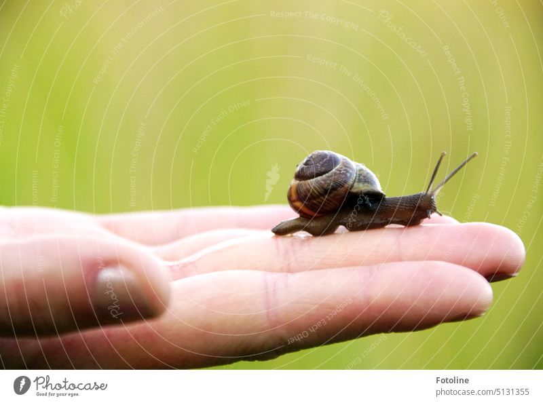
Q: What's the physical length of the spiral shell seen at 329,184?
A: I make the spiral shell seen at 329,184 about 0.019 m.
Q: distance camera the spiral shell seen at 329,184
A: Roughly 0.175 m.
